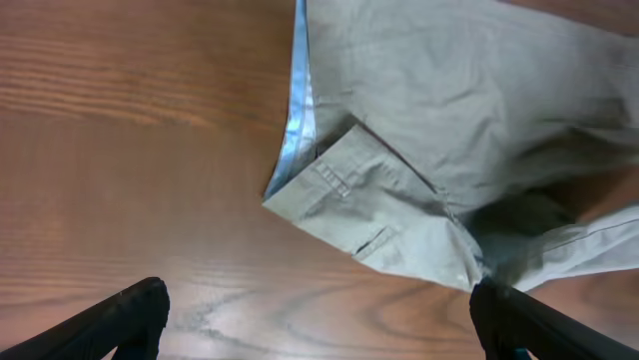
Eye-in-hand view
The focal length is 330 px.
### Would you say the surface at (481, 203) or the surface at (155, 220) is farther from the camera?
The surface at (481, 203).

### How far away does the surface at (575, 154) sit from the point where this was shot, in cm? Say it as you would aloud.
Forty-eight centimetres.

### Am I right that the surface at (591, 279) is closer to the camera than the surface at (397, 180), or not? (yes/no)
No.

### Where along the depth axis is the surface at (213, 171), counting from the camera, in cm? Say it as you would aloud.
Thirty-seven centimetres.

### Give me the depth of the surface at (115, 134). Measure in cm. Say it as you would aloud.
Thirty-five centimetres.

### Estimate how far the surface at (481, 203) lies from the surface at (575, 154) in the physical scene. Measure in cm. Say it as you would aloud.
Eighteen centimetres.

